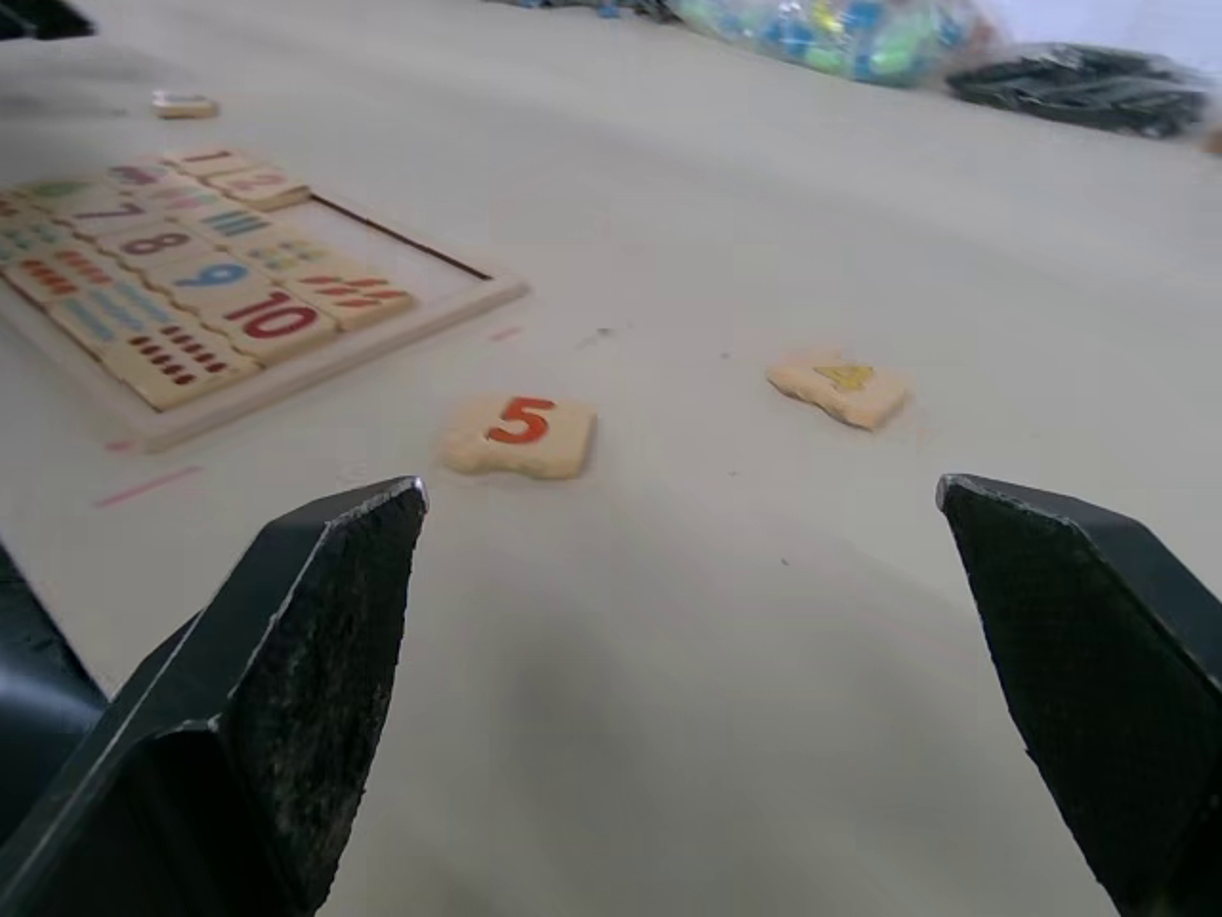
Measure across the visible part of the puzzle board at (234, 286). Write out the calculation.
Actual size ≈ 13.3 cm
Endpoints: (20, 332), (438, 243)
Size in pixels = √((438 - 20)² + (332 - 243)²) = 427 px
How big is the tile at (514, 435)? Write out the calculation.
Actual size ≈ 3.7 cm
Endpoints: (446, 431), (589, 441)
Size in pixels = √((589 - 446)² + (441 - 431)²) = 143 px
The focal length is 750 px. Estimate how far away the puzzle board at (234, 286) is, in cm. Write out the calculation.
Depth = focal length × actual size / size in pixels = 750 × 13.3 / 427 = 23.4 cm
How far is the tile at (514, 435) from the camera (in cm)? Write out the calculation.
Depth = focal length × actual size / size in pixels = 750 × 3.7 / 143 = 19.4 cm
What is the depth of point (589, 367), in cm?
22.2
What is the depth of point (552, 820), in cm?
11.5
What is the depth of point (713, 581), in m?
0.158
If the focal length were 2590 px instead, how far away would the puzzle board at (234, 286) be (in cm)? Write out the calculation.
Depth = focal length × actual size / size in pixels = 2590 × 13.3 / 427 = 80.7 cm
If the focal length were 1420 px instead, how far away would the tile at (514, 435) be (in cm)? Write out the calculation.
Depth = focal length × actual size / size in pixels = 1420 × 3.7 / 143 = 36.7 cm
